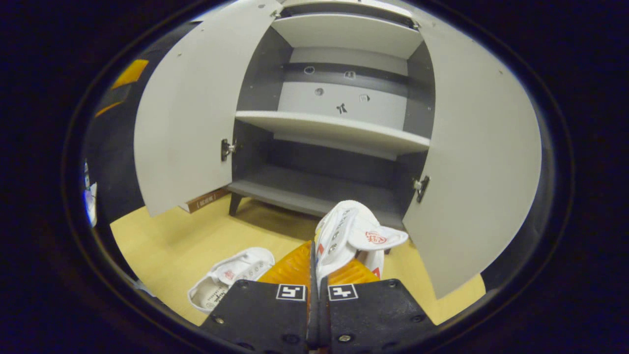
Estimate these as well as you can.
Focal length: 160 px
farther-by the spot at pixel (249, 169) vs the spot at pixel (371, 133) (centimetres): 17
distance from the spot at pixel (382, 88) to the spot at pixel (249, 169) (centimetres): 58
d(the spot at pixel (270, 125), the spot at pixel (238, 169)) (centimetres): 17
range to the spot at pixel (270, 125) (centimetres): 42
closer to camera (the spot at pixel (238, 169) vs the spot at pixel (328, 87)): spot at pixel (238, 169)
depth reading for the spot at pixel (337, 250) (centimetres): 11
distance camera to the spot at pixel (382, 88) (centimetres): 46
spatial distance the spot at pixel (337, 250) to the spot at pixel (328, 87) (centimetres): 62
